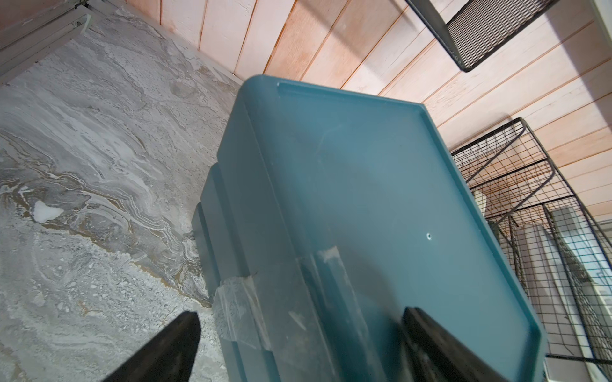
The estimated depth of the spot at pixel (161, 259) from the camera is 24.2 centimeters.
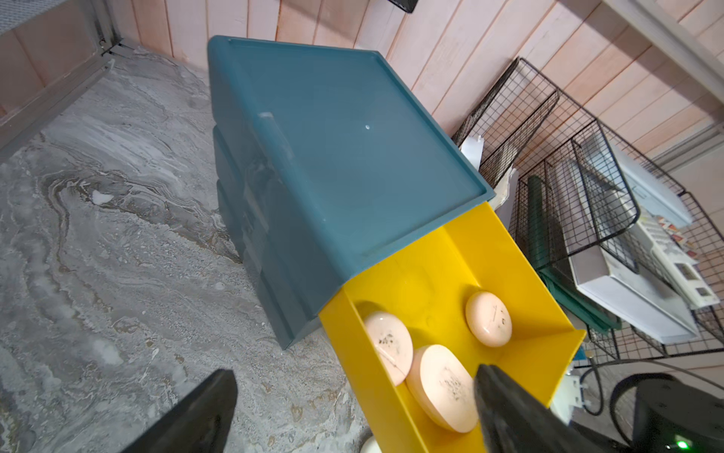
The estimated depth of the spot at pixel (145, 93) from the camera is 41.6 centimeters.
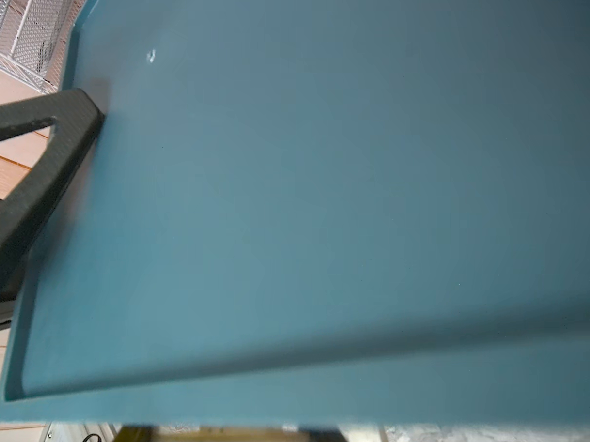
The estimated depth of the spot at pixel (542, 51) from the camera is 4.9 centimeters.
